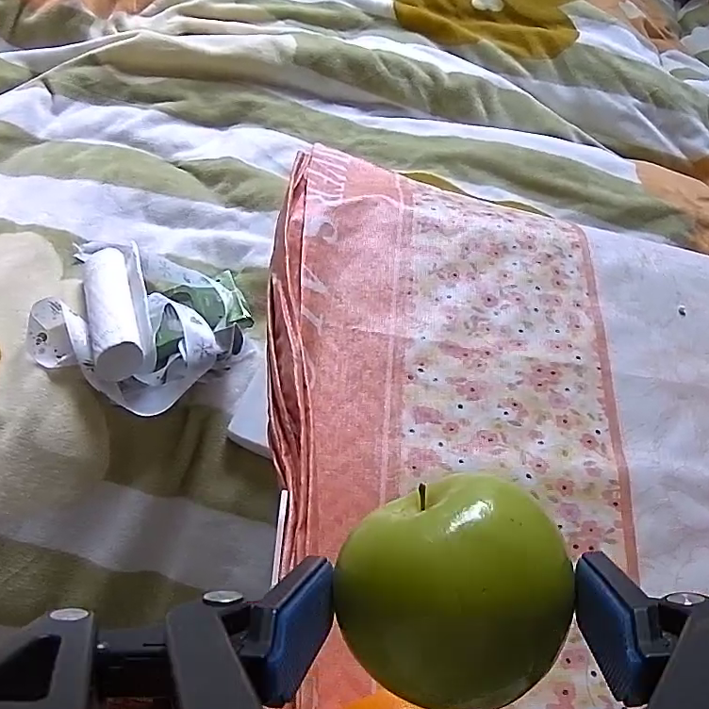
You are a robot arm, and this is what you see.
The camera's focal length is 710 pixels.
Ignore everything else; how wide is the green apple located at [453, 584]?
=> It measures about 4.9 cm.
Which one is more in the foreground, the flowered quilt located at [13, 77] or the green apple located at [453, 584]?
=> Should be the green apple.
